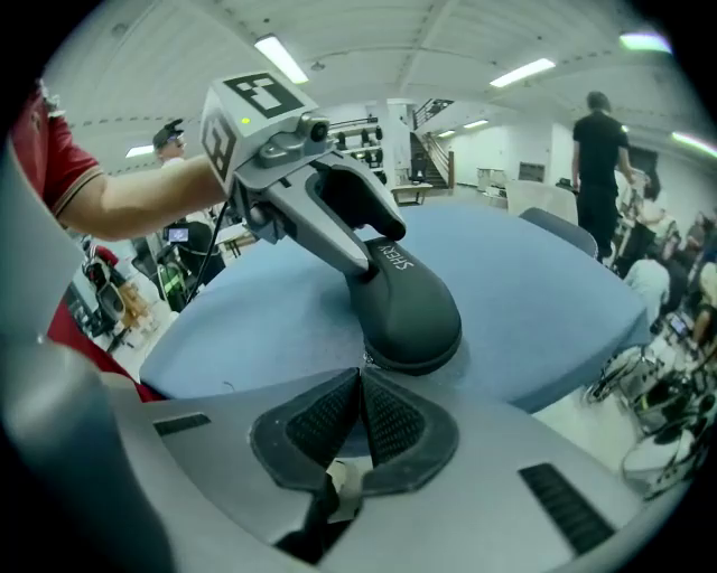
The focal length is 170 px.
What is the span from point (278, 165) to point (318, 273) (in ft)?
0.562

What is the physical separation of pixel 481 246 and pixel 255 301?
1.234 ft

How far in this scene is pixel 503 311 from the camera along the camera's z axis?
0.462 ft

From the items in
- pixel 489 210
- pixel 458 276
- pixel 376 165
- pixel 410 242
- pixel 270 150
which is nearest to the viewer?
pixel 270 150

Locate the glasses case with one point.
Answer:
[410, 308]

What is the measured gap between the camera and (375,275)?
0.121 meters

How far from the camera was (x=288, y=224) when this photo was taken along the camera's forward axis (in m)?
0.114

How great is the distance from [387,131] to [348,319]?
380.2 centimetres

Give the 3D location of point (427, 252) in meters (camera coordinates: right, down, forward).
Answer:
(0.111, -0.054, 0.267)

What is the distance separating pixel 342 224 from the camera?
11.9cm

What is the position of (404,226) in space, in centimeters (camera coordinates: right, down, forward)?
(4.1, -5.4, 14.9)

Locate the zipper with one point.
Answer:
(365, 362)

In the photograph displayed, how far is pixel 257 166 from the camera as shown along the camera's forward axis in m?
0.094

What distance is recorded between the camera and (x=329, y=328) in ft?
0.536

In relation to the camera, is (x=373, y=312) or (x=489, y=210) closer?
(x=373, y=312)

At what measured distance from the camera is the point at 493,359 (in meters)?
0.105

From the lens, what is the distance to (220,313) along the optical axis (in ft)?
0.688

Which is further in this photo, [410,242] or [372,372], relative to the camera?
[410,242]

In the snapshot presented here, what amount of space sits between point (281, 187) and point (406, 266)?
0.348ft
